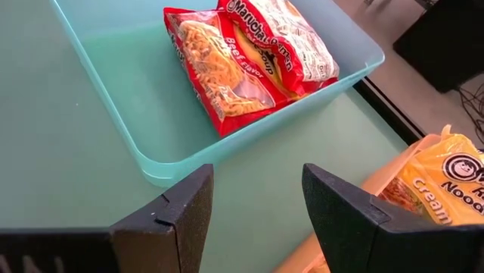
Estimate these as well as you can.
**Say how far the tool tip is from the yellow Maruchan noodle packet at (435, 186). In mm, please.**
The fingertips are 166 millimetres from the yellow Maruchan noodle packet at (435, 186).

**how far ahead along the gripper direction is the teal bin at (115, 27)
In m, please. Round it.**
About 0.18 metres.

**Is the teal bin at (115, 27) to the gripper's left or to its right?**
Left for the teal bin at (115, 27).

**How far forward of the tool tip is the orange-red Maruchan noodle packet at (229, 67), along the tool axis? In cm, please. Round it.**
Estimated 13 centimetres.

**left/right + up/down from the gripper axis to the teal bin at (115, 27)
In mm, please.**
The alignment correction needed for the teal bin at (115, 27) in the gripper's own frame is 138 millimetres to the left and 72 millimetres up.

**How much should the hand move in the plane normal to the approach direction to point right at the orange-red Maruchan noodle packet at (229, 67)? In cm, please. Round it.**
The alignment correction needed for the orange-red Maruchan noodle packet at (229, 67) in the gripper's frame is 2 centimetres to the left and 4 centimetres up.

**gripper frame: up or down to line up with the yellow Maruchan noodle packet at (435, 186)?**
In the gripper frame, pointing straight at the yellow Maruchan noodle packet at (435, 186) requires the gripper to move down.

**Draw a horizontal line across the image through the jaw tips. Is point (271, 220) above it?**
No.

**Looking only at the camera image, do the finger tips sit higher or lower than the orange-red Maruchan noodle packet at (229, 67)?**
In the camera image, the finger tips appear lower than the orange-red Maruchan noodle packet at (229, 67).

